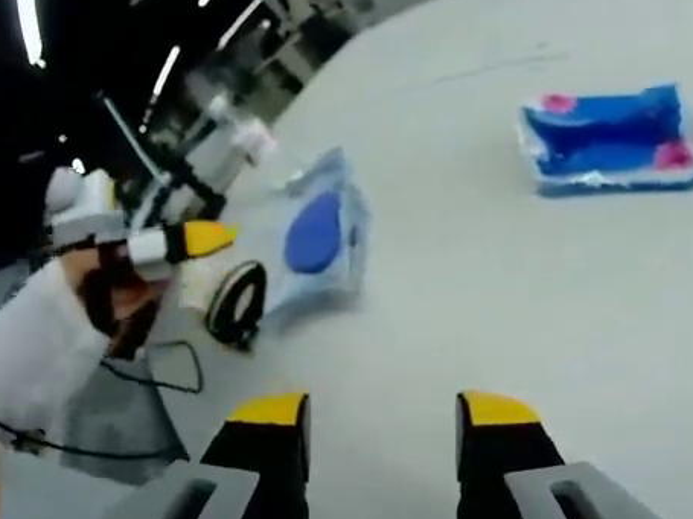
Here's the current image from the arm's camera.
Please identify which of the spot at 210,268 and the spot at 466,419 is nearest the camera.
spot at 466,419
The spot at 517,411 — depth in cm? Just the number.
7.6
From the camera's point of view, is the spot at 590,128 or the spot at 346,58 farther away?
spot at 346,58
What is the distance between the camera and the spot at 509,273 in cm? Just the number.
18.4
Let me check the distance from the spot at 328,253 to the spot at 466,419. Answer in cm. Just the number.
23.6
